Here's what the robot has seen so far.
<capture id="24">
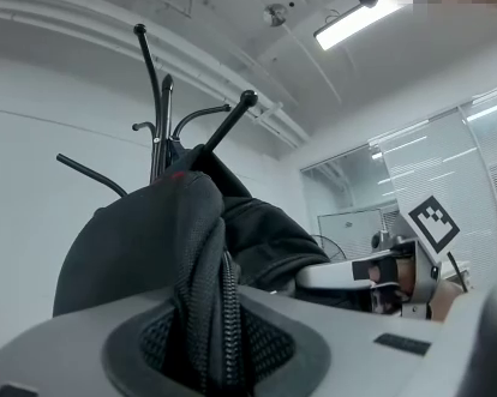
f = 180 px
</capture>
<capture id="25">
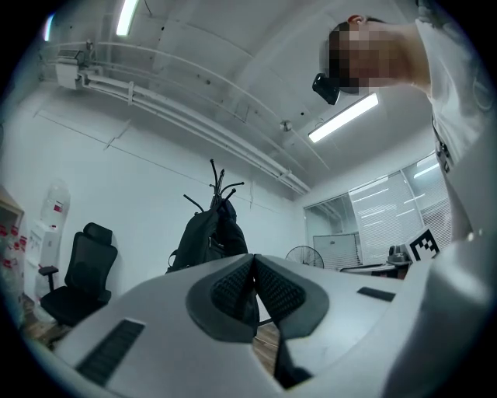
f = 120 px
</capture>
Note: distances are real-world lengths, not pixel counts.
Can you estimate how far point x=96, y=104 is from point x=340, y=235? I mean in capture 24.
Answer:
Somewhere around 3.27 m.
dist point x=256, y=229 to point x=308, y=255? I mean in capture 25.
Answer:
approx 1.17 m
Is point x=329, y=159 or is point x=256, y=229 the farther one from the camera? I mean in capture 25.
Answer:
It's point x=329, y=159.
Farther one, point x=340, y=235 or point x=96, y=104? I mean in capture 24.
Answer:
Point x=340, y=235 is the farther one.
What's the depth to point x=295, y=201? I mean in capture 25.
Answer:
Estimated at 2.87 m.
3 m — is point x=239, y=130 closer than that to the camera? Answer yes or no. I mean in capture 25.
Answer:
yes
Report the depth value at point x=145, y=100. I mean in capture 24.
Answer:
It's roughly 1.30 m from the lens.
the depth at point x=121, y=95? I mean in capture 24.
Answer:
1.12 m.
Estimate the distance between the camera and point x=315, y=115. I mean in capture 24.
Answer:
About 2.54 m.
